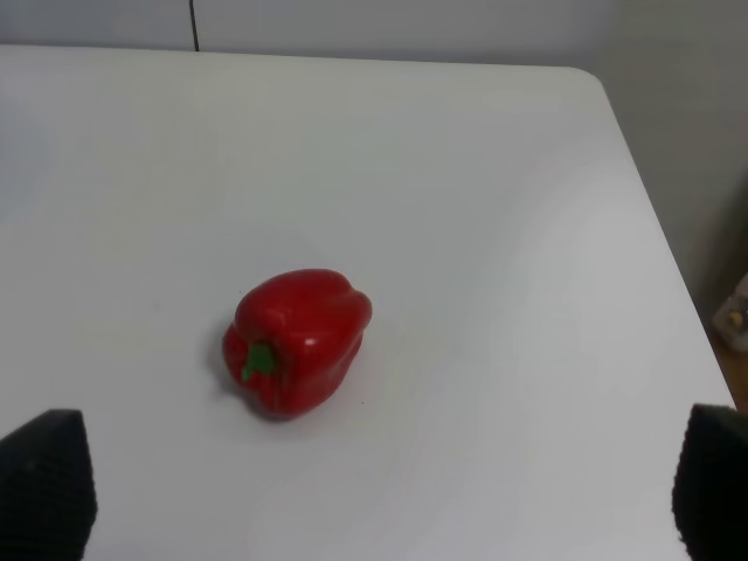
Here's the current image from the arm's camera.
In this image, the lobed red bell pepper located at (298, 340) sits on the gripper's left.
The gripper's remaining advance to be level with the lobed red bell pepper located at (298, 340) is 0.234 m.
